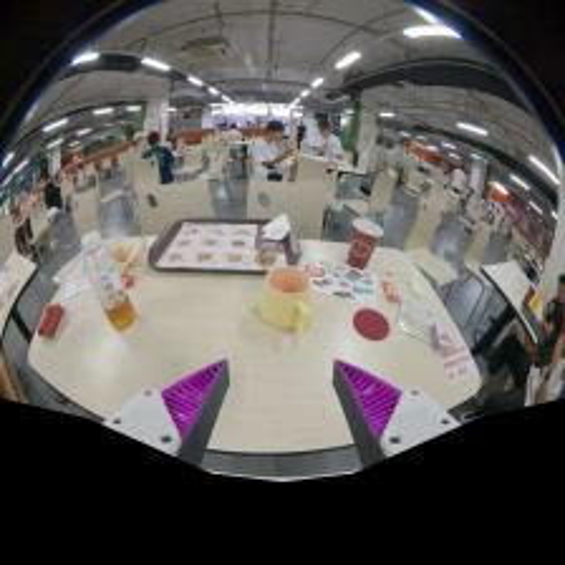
Locate a rectangular grey tray with one point. Format: JSON
Answer:
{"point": [167, 258]}
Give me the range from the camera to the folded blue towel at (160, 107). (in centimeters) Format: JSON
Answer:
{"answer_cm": null}
Give the depth of the point at (150, 324) relative to the camera. (in centimeters) Format: JSON
Answer:
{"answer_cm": 38.7}
Find a small flat red round coaster. Give the pixel, then the depth in centimeters. Format: JSON
Answer:
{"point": [372, 324], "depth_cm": 44.9}
